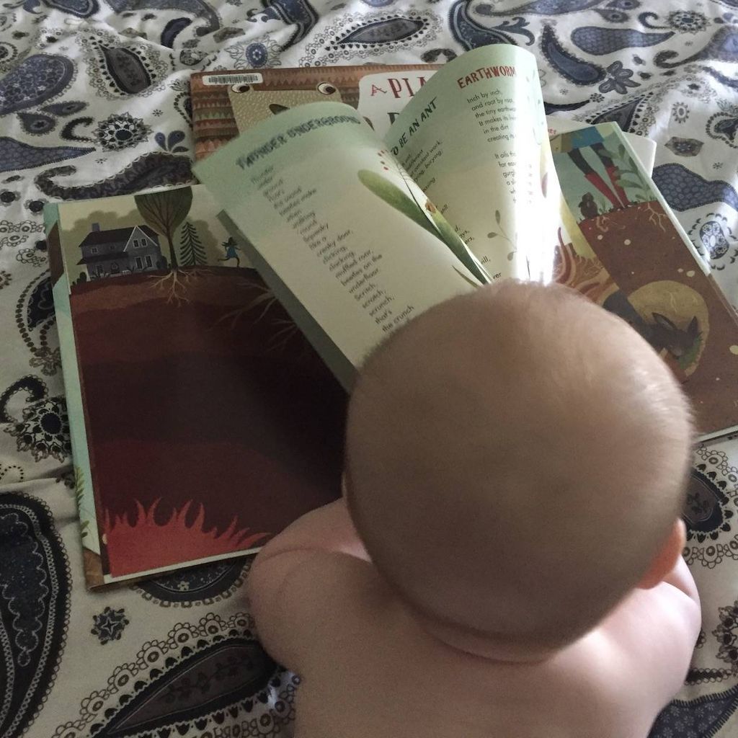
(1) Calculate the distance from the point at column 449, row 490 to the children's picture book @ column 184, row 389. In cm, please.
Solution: 29.3 cm
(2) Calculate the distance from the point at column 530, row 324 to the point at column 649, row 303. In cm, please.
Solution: 30.8 cm
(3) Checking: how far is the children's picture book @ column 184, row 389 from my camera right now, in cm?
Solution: 72.5 cm
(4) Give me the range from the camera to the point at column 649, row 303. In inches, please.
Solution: 30.4 in
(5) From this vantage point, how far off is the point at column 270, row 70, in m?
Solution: 0.941 m
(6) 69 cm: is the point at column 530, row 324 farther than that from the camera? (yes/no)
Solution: No
